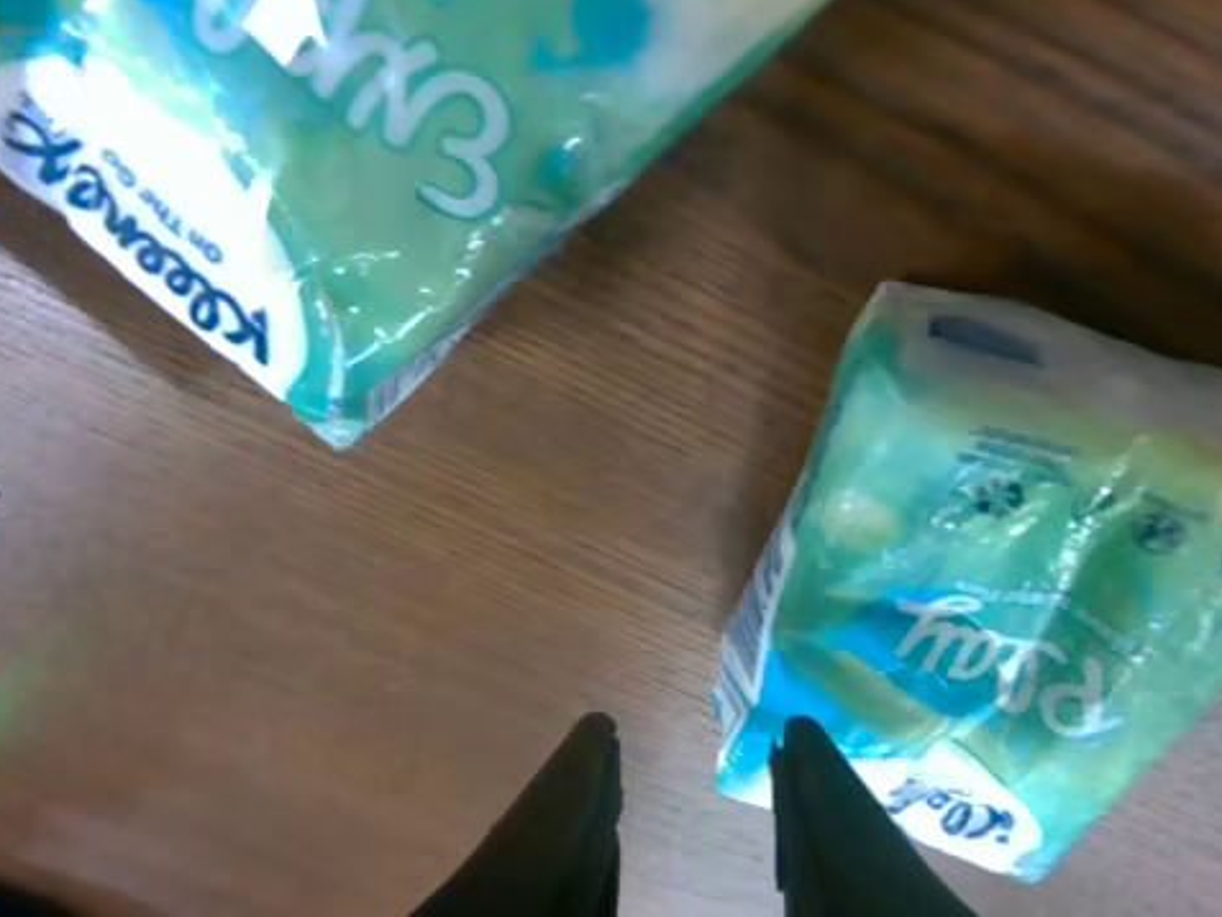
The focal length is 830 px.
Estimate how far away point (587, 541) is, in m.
0.13
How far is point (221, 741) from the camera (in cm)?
19.0
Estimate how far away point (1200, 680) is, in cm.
8.9
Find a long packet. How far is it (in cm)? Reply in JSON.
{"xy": [1074, 521], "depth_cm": 8.3}
